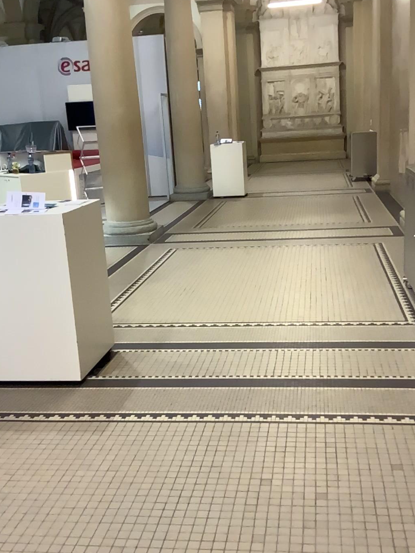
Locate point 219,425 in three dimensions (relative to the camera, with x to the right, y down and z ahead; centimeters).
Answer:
(6, 73, 314)

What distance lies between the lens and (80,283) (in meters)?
3.70

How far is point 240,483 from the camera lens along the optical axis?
8.63 feet

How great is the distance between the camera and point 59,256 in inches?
140

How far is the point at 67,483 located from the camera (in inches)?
107

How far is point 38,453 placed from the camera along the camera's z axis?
299 cm

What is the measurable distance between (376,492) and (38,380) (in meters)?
2.09

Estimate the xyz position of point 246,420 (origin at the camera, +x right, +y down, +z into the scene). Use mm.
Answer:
(194, 708, 3183)

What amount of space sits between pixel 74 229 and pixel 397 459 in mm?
2083

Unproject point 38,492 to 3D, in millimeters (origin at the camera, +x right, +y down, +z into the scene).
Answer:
(-687, 877, 2667)

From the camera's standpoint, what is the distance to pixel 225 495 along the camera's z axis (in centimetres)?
255

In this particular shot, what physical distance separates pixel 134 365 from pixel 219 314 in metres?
1.03

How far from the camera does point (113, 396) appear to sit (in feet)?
11.7

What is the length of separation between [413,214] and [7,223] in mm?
2536

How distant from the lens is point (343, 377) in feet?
11.8

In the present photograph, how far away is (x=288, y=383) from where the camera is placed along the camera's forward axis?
140 inches
